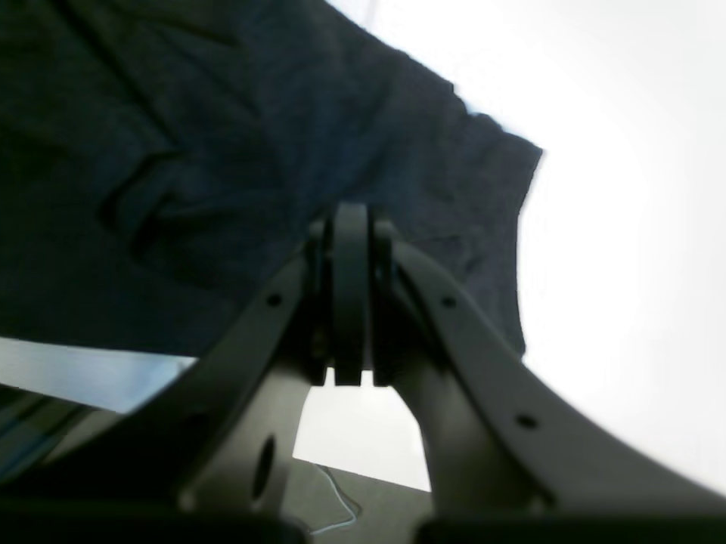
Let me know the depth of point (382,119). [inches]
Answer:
7 in
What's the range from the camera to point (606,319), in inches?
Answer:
8 in
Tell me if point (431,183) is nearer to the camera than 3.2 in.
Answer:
nope
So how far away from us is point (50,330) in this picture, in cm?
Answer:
21 cm
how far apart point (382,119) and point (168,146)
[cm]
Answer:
10 cm
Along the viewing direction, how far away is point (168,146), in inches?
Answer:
7 in
